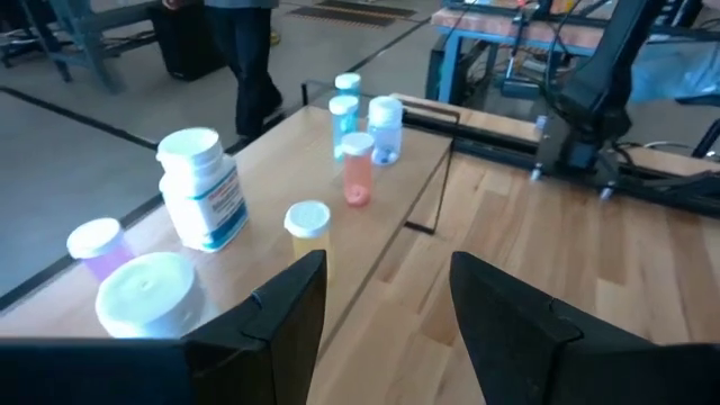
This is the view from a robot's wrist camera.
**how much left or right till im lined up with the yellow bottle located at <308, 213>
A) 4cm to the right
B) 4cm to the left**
B

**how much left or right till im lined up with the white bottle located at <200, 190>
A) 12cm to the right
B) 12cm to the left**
B

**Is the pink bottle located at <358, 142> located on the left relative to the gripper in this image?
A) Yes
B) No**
A

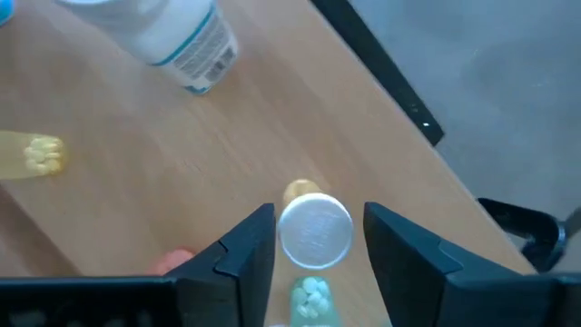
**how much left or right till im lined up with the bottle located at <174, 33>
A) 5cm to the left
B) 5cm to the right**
A

